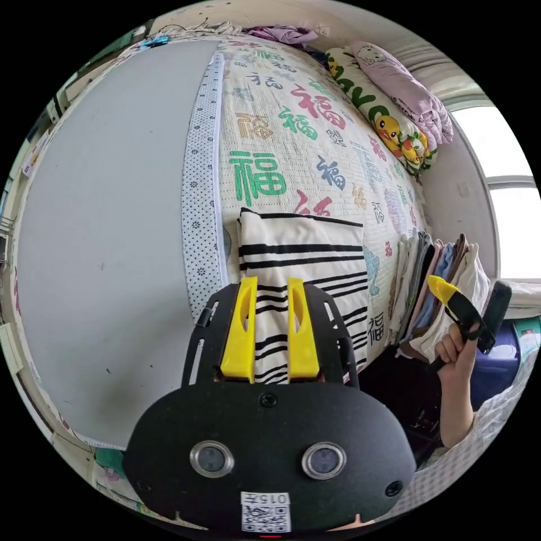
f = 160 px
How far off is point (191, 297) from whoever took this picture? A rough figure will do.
7 in

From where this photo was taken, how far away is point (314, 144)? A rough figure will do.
11 in

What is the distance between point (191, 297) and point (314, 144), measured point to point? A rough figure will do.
15 in

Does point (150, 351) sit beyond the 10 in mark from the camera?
No

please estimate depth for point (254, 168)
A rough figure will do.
9 in

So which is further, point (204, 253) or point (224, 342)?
Point (204, 253)

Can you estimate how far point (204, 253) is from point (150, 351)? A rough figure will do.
6 in

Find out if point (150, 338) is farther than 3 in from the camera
Yes

